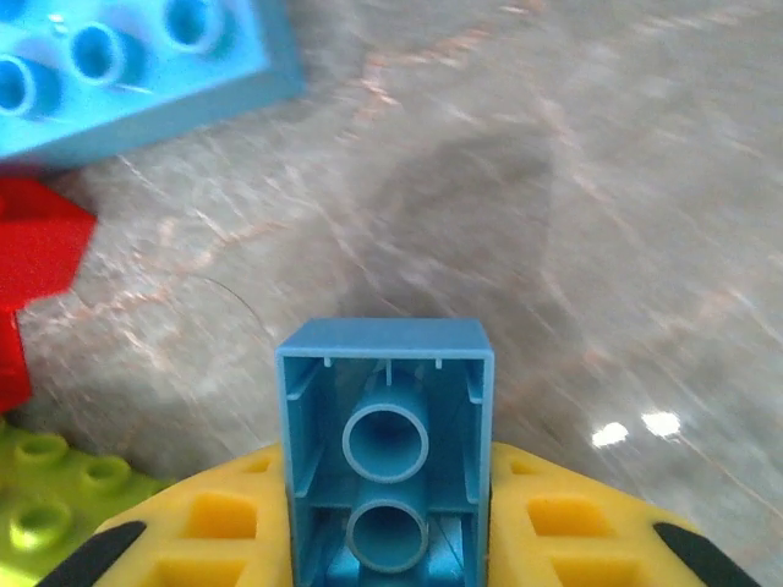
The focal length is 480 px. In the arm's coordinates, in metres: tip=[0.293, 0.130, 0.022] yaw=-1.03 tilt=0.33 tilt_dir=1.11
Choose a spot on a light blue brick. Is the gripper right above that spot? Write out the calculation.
Light blue brick: at (387, 428)
Spot straight below the gripper: (398, 469)
Error right in the image ~ 0.000 m
Error up in the image ~ 0.013 m
Image right, in the arm's axes = (cos(yaw), sin(yaw)) = (cos(-1.03), sin(-1.03)) = (0.515, -0.857)
Image up, in the arm's axes = (-sin(yaw), cos(yaw)) = (0.857, 0.515)
Move = error right * image right + error up * image up = 0.000 * (0.515, -0.857) + 0.013 * (0.857, 0.515) = (0.011, 0.007) m
New position = tip + move = (0.293, 0.130) + (0.011, 0.007) = (0.304, 0.137) m
Length of the move = sqrt(0.011**2 + 0.007**2) = 0.013 m
Lined up (within 0.02 m)? 0.013 < 0.02, so yes
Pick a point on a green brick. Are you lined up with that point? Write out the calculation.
Green brick: at (49, 514)
Spot straight below the gripper: (398, 469)
Error right in the image ~ -0.066 m
Error up in the image ~ -0.007 m
Image right, in the arm's axes = (cos(yaw), sin(yaw)) = (cos(-1.03), sin(-1.03)) = (0.515, -0.857)
Image up, in the arm's axes = (-sin(yaw), cos(yaw)) = (0.857, 0.515)
Move = error right * image right + error up * image up = -0.066 * (0.515, -0.857) + (-0.007) * (0.857, 0.515) = (-0.040, 0.053) m
New position = tip + move = (0.293, 0.130) + (-0.040, 0.053) = (0.253, 0.183) m
Length of the move = sqrt((-0.040)**2 + 0.053**2) = 0.066 m
Lined up (within 0.02 m)? 0.066 >= 0.02, so no
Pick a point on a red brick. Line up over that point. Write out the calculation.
Red brick: at (31, 257)
Spot straight below the gripper: (398, 469)
Error right in the image ~ -0.069 m
Error up in the image ~ 0.042 m
Image right, in the arm's axes = (cos(yaw), sin(yaw)) = (cos(-1.03), sin(-1.03)) = (0.515, -0.857)
Image up, in the arm's axes = (-sin(yaw), cos(yaw)) = (0.857, 0.515)
Move = error right * image right + error up * image up = -0.069 * (0.515, -0.857) + 0.042 * (0.857, 0.515) = (0.000, 0.081) m
New position = tip + move = (0.293, 0.130) + (0.000, 0.081) = (0.293, 0.211) m
Length of the move = sqrt(0.000**2 + 0.081**2) = 0.081 m
Already lined up (within 0.02 m)? 0.081 >= 0.02, so no
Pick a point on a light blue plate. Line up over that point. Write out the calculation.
Light blue plate: at (124, 72)
Spot straight below the gripper: (398, 469)
Error right in the image ~ -0.041 m
Error up in the image ~ 0.072 m
Image right, in the arm's axes = (cos(yaw), sin(yaw)) = (cos(-1.03), sin(-1.03)) = (0.515, -0.857)
Image up, in the arm's axes = (-sin(yaw), cos(yaw)) = (0.857, 0.515)
Move = error right * image right + error up * image up = -0.041 * (0.515, -0.857) + 0.072 * (0.857, 0.515) = (0.041, 0.072) m
New position = tip + move = (0.293, 0.130) + (0.041, 0.072) = (0.334, 0.202) m
Length of the move = sqrt(0.041**2 + 0.072**2) = 0.083 m
Already lined up (within 0.02 m)? 0.083 >= 0.02, so no
